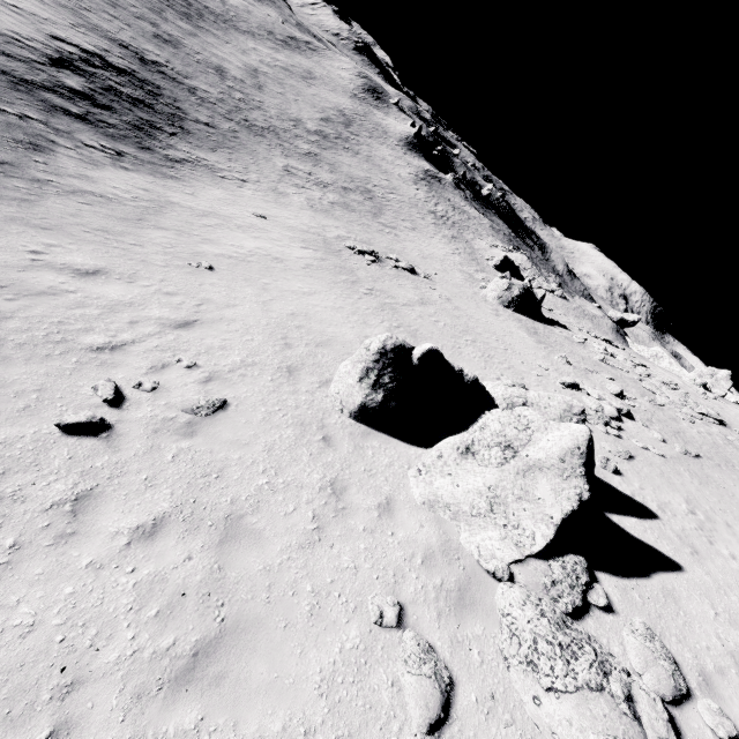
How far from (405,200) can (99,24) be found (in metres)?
39.4

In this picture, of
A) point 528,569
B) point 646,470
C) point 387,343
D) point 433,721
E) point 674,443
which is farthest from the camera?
point 674,443

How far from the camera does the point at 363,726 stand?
4602mm

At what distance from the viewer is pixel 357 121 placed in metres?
79.1

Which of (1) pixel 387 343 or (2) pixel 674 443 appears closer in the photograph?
(1) pixel 387 343

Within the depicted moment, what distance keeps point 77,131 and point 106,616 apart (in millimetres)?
24081

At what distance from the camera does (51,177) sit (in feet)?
47.4

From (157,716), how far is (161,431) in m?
4.48

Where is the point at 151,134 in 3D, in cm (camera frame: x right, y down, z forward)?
(-1487, -1606, 2525)

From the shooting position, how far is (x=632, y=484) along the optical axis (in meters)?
11.3

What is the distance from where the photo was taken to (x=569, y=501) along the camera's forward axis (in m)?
7.65

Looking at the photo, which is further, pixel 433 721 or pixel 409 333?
pixel 409 333

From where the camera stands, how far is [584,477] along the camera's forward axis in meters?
7.84

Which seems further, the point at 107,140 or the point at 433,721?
the point at 107,140

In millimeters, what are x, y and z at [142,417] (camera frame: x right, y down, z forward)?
(-4546, 960, 7402)

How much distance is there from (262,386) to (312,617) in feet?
18.3

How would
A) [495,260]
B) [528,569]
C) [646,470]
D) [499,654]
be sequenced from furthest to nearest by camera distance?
[495,260], [646,470], [528,569], [499,654]

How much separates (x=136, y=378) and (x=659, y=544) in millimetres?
13113

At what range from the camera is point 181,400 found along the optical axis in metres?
8.06

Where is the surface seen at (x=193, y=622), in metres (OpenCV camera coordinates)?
(-2.35, 3.38, 4.93)

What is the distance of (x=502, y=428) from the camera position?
8.77 metres

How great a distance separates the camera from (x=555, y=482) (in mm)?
7922

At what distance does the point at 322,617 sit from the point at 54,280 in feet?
35.1
